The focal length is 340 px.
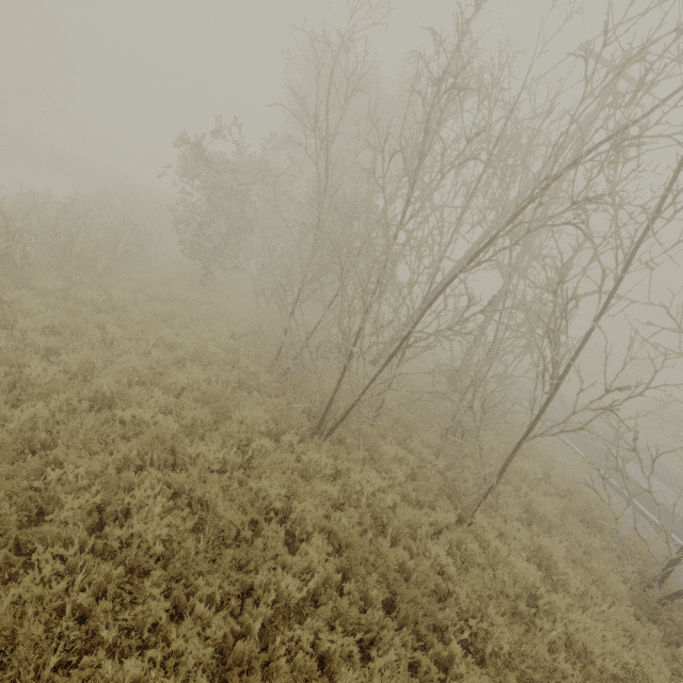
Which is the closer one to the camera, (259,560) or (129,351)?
(259,560)

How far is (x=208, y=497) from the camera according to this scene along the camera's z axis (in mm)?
5027

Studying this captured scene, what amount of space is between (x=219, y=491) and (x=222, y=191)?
11.9 m

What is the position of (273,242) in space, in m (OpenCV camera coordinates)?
(-3.63, -5.28, 18.28)

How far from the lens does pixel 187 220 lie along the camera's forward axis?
1404 cm

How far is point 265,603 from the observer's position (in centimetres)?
434

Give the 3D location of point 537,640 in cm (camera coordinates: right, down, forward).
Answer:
(299, 457, 521)

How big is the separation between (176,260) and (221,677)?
15350 mm

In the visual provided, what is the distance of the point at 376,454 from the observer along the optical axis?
7840 mm

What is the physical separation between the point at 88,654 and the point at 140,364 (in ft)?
16.5

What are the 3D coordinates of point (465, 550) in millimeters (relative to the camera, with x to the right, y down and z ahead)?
(2351, 3945, 6457)

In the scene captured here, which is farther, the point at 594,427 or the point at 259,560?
the point at 594,427

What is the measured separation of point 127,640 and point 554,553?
725 centimetres

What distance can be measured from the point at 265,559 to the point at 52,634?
2.27 meters

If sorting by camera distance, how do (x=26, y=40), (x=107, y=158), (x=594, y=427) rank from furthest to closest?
(x=107, y=158) → (x=26, y=40) → (x=594, y=427)

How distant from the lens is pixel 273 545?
487 centimetres

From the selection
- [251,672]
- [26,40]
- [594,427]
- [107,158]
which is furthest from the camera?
[107,158]

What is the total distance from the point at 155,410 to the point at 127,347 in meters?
2.46

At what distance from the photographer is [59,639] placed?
11.2ft

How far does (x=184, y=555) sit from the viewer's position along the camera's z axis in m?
4.24

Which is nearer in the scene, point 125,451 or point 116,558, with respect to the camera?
point 116,558

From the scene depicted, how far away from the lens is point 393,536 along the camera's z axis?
6.02 metres
